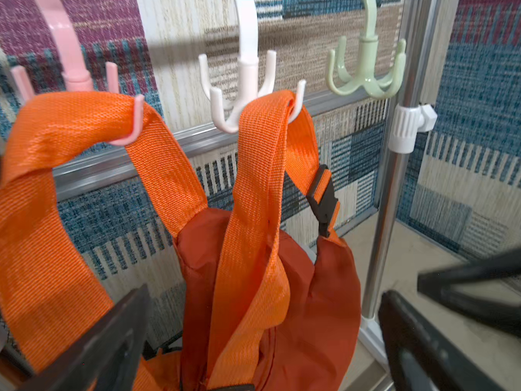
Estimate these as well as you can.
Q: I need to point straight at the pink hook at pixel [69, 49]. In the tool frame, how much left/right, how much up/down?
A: Left by 97 millimetres, then up by 75 millimetres.
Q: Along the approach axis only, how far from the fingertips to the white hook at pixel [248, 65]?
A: Around 120 millimetres.
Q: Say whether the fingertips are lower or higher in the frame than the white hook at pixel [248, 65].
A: Lower.
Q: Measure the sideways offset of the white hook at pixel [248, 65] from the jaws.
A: Left by 12 millimetres.
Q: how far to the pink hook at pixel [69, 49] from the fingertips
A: Around 143 millimetres.
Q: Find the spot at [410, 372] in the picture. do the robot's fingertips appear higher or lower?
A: Higher.
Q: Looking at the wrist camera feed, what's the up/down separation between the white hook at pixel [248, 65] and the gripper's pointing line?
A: Up by 61 millimetres.
